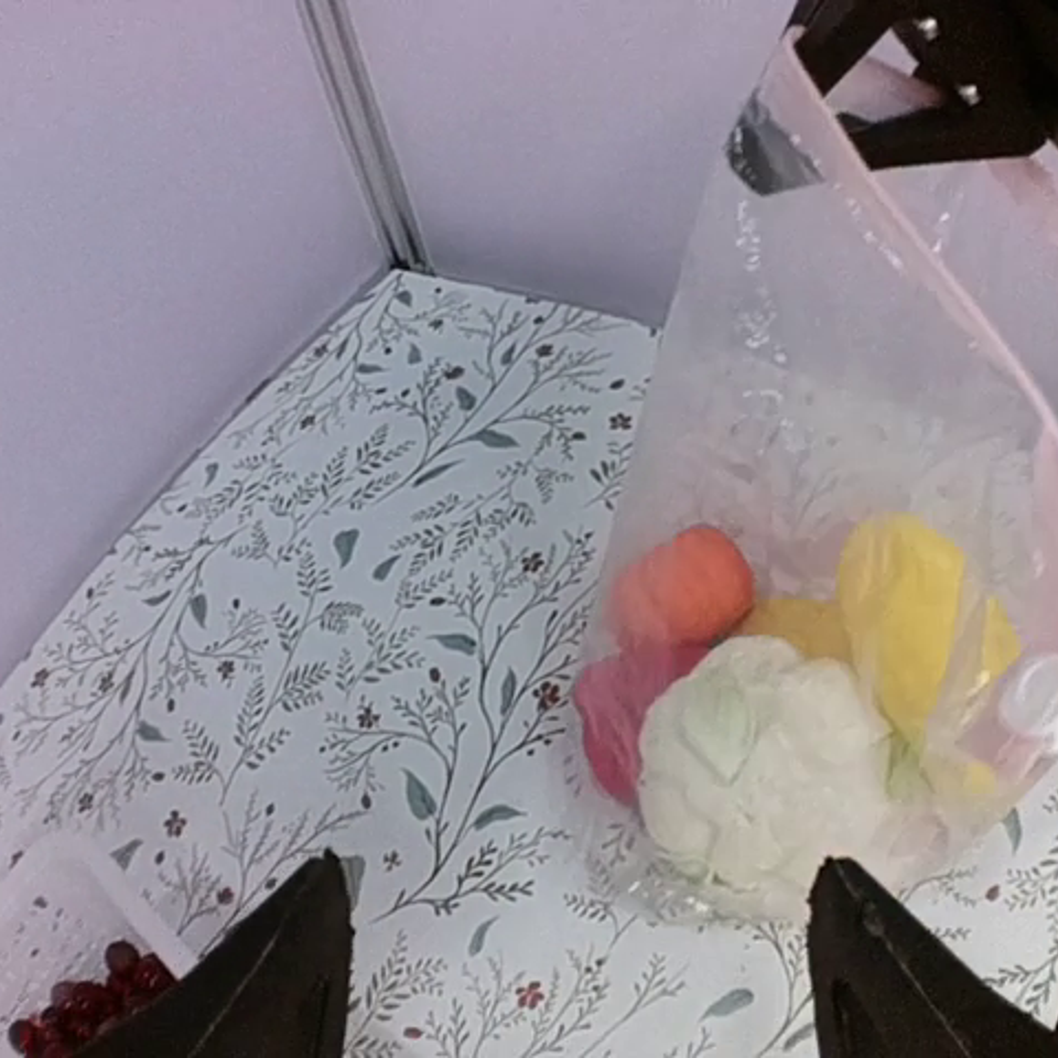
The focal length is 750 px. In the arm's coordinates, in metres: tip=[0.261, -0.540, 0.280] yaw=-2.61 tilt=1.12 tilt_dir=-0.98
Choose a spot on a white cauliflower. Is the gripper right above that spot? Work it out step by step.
White cauliflower: pixel (807, 750)
Where the gripper would land: (654, 988)
Error right in the image ≈ 0.062 m
Error up in the image ≈ 0.075 m
Image right, in the arm's axes = (cos(yaw), sin(yaw)) = (cos(-2.61), sin(-2.61)) = (-0.862, -0.507)
Image up, in the arm's axes = (-sin(yaw), cos(yaw)) = (0.507, -0.862)
Move = error right · image right + error up · image up = 0.062 · (-0.862, -0.507) + 0.075 · (0.507, -0.862) = (-0.015, -0.096) m
Target = tip + move = (0.261, -0.540) + (-0.015, -0.096) = (0.246, -0.636) m
Length of the move = √((-0.015)² + (-0.096)²) = 0.097 m
Lined up (within 0.02 m)? 0.097 ≥ 0.02, so no
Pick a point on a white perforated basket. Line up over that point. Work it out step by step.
White perforated basket: pixel (47, 920)
Where the gripper would land: (654, 988)
Error right in the image ≈ -0.293 m
Error up in the image ≈ -0.004 m
Image right, in the arm's axes = (cos(yaw), sin(yaw)) = (cos(-2.61), sin(-2.61)) = (-0.862, -0.507)
Image up, in the arm's axes = (-sin(yaw), cos(yaw)) = (0.507, -0.862)
Move = error right · image right + error up · image up = -0.293 · (-0.862, -0.507) + (-0.004) · (0.507, -0.862) = (0.251, 0.152) m
Target = tip + move = (0.261, -0.540) + (0.251, 0.152) = (0.512, -0.388) m
Length of the move = √(0.251² + 0.152²) = 0.293 m
Lined up already (within 0.02 m)? 0.293 ≥ 0.02, so no
